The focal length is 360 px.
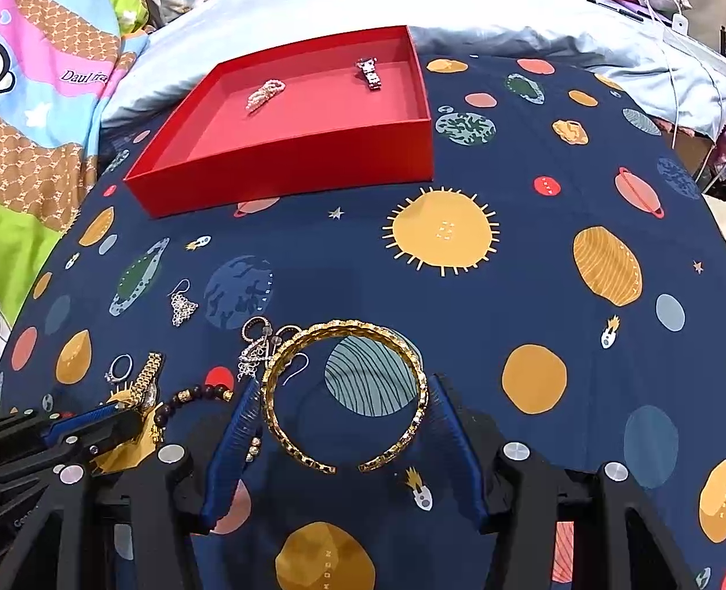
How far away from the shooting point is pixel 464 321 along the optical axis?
0.589ft

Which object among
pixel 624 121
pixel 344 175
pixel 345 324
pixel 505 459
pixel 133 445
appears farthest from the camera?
pixel 624 121

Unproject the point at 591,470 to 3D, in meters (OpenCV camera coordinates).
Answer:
(0.107, 0.081, 0.127)

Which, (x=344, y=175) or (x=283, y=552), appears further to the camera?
(x=344, y=175)

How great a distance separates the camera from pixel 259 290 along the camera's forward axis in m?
0.213

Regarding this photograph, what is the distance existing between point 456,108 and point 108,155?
0.563 metres

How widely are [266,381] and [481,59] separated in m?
0.420

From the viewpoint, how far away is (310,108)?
0.323m

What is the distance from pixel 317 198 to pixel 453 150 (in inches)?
4.31

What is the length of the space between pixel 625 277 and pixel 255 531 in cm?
24.4

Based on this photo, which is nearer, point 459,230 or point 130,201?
point 459,230

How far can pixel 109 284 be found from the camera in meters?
0.244

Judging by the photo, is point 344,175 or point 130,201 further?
point 130,201

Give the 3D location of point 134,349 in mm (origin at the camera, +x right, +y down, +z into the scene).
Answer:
(-154, 37, 205)

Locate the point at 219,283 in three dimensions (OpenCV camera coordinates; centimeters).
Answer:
(-9.3, -0.7, 22.1)

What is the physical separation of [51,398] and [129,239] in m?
0.157

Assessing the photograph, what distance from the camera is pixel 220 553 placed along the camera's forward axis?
132 mm

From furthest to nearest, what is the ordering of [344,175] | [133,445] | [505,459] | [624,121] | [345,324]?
[624,121], [344,175], [133,445], [345,324], [505,459]

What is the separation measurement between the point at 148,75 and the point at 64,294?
1.410 feet

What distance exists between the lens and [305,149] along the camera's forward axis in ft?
0.705

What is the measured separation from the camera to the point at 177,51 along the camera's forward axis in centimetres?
48.7

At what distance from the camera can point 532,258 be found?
0.630ft

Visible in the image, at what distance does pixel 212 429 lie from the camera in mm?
84
